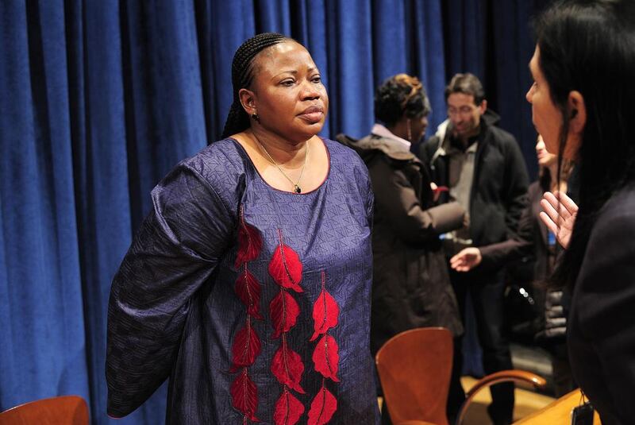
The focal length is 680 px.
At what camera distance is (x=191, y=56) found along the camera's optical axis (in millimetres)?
2736

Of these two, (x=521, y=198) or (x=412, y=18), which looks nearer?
(x=521, y=198)

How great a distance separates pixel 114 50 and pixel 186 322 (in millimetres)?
1430

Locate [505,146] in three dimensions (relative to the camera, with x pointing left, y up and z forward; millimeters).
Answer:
(-897, 315, 3232)

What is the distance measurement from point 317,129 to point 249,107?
0.58 ft

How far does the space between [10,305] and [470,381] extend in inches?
106

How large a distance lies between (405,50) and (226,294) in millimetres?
2596

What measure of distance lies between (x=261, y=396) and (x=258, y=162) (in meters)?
0.55

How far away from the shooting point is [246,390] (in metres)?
1.55

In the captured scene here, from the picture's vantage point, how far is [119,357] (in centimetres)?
158

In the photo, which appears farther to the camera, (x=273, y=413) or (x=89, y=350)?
(x=89, y=350)

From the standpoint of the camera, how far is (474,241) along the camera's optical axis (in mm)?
3289

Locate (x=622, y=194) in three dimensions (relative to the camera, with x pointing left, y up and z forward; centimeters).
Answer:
(-41, 2, 91)

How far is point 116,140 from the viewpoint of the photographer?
262 cm

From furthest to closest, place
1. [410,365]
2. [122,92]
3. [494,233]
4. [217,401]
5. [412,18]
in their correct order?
1. [412,18]
2. [494,233]
3. [122,92]
4. [410,365]
5. [217,401]

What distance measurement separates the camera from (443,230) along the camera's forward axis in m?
2.74

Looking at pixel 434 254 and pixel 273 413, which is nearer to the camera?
pixel 273 413

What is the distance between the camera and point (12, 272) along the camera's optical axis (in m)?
2.41

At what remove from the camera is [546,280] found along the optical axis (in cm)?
110

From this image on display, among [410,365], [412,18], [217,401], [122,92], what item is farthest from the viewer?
[412,18]

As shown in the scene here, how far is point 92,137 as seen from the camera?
2.61 metres

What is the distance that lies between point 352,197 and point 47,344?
56.5 inches

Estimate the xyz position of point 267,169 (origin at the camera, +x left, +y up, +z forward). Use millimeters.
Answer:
(120, 102, 1613)
